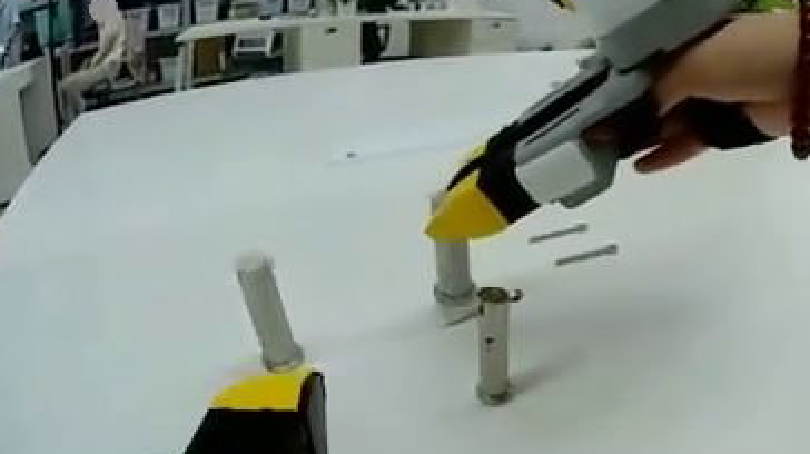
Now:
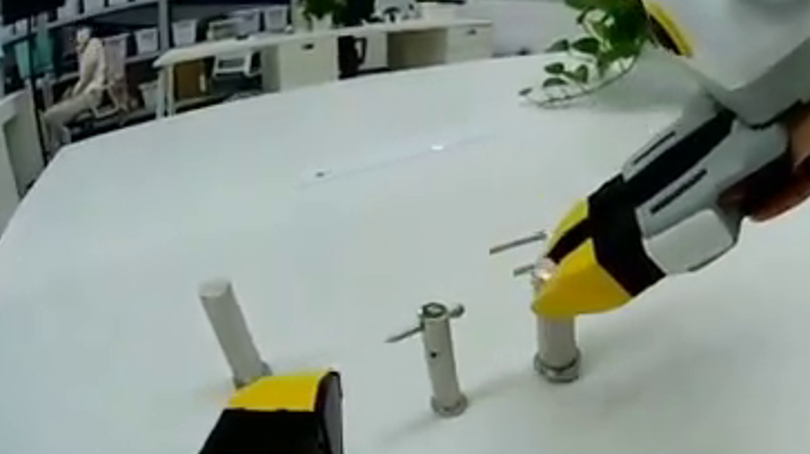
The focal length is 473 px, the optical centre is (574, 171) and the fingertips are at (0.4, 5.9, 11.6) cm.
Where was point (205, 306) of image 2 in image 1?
[240, 280]
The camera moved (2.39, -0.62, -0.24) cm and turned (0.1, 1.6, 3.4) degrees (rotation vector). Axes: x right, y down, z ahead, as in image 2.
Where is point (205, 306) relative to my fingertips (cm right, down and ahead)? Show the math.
Match in image 1: (240, 280)
Lens distortion: too large to triangulate
Depth by eye ≈ 17.3 cm
Right of the camera ≈ -18.2 cm
Down from the camera ≈ 6.7 cm
Offset = (right, down, depth) − fingertips = (-18.2, 6.7, 17.3) − (0.4, 5.9, 11.6) = (-18.6, 0.8, 5.7) cm
If I closed now, would that point be between the fingertips? no
